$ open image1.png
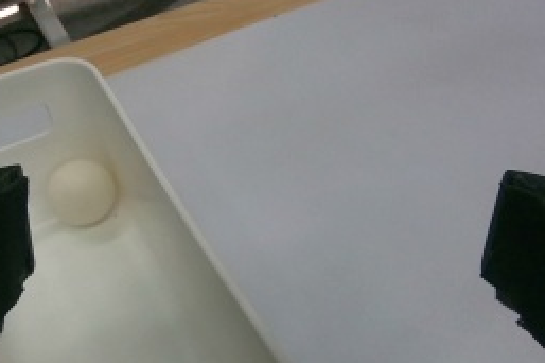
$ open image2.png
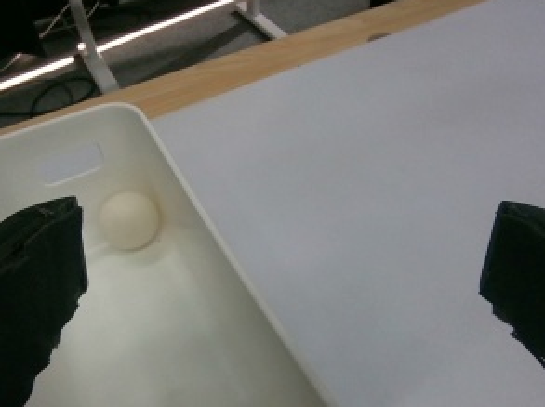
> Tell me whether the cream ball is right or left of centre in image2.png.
left
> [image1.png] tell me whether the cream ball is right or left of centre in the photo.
left
